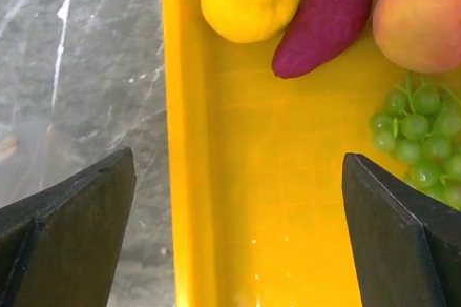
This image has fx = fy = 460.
Prompt: In the photo, does the yellow plastic tray at x=171, y=84 lie right or left of the peach-coloured round fruit at x=426, y=12?
Response: left

Prompt: From the yellow plastic tray at x=171, y=84, which vertical direction in the image leads to the peach-coloured round fruit at x=426, y=12? Say up or down.
Response: up

